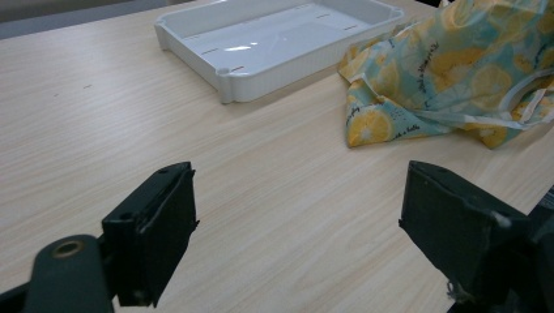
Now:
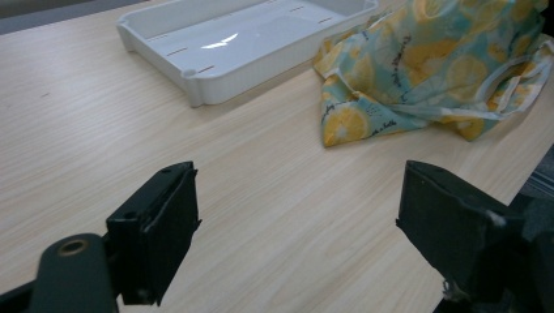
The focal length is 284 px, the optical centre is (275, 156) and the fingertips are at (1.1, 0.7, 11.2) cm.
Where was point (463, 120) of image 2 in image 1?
[486, 128]
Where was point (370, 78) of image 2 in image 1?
[395, 84]
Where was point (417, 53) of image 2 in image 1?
[443, 61]
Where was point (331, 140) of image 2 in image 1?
[355, 140]
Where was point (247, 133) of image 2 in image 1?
[274, 130]
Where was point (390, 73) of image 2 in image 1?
[415, 79]
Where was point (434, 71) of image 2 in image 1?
[459, 78]
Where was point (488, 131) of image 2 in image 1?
[510, 139]
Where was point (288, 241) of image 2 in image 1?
[312, 232]
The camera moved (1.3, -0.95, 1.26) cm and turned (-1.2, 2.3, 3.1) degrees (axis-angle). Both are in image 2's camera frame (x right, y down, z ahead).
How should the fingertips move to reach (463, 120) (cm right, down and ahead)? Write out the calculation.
In image 1: (486, 128)
Lens distortion: small
Without the rotation = (486, 128) rotated by (1.2, -2.3, -3.1) degrees = (467, 112)
Parallax in y = 112 − 120 = -8 px, too small to triangulate
Estimated depth ≈ 26.1 cm
Right of the camera = (x − centre x) × depth / focal length = (463 − 275) × 26.1 / 284 = 17.3 cm
Down from the camera = (y − centre y) × depth / focal length = (120 − 156) × 26.1 / 284 = -3.3 cm
Offset = (right, down, depth) − fingertips = (17.3, -3.3, 26.1) − (1.1, 0.7, 11.2) = (16.2, -4.0, 14.9) cm
Would the fingertips close on that exact spot? no
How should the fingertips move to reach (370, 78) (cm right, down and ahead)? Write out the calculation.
In image 1: (395, 84)
Lens distortion: small
Without the rotation = (395, 84) rotated by (1.2, -2.3, -3.1) degrees = (378, 73)
Parallax in x = 378 − 370 = 8 px, too small to triangulate
Estimated depth ≈ 27.2 cm
Right of the camera = (x − centre x) × depth / focal length = (370 − 275) × 27.2 / 284 = 9.1 cm
Down from the camera = (y − centre y) × depth / focal length = (78 − 156) × 27.2 / 284 = -7.5 cm
Offset = (right, down, depth) − fingertips = (9.1, -7.5, 27.2) − (1.1, 0.7, 11.2) = (8.0, -8.2, 16.0) cm
Would the fingertips close on that exact spot? no
